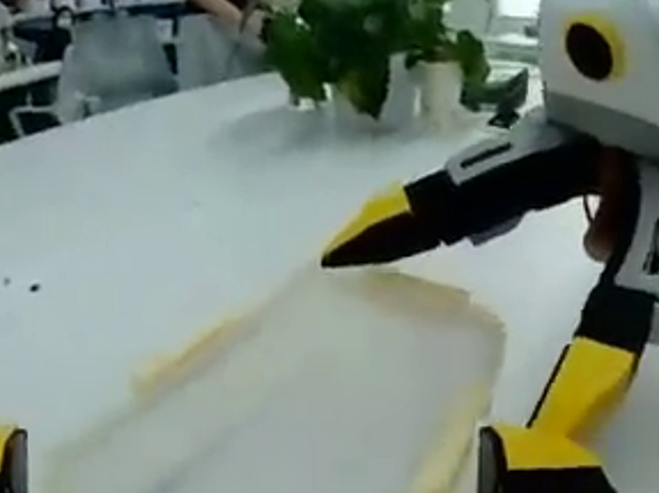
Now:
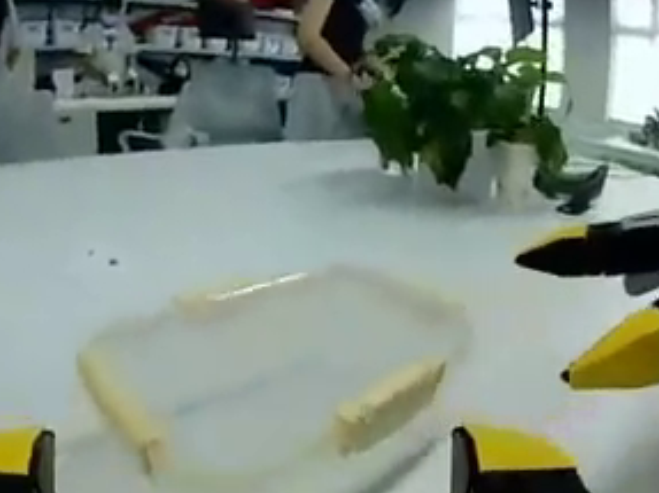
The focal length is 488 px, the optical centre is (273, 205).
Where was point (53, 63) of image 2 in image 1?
out of view
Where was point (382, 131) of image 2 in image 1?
[288, 67]
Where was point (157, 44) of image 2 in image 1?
[31, 12]
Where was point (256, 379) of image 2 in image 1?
[240, 409]
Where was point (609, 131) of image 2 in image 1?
[502, 28]
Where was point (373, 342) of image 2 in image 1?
[352, 326]
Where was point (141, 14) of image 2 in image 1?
out of view
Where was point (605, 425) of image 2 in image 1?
hidden
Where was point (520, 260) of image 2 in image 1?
moved
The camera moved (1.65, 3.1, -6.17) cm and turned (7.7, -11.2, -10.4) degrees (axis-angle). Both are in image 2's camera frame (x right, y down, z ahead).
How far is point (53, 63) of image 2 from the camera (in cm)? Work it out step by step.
Match in image 1: out of view, so can't triangulate
Estimated depth ≈ 485.9 cm
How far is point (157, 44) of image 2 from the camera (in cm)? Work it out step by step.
Match in image 1: (31, 12)
Lens distortion: too large to triangulate
Estimated depth ≈ 514.5 cm
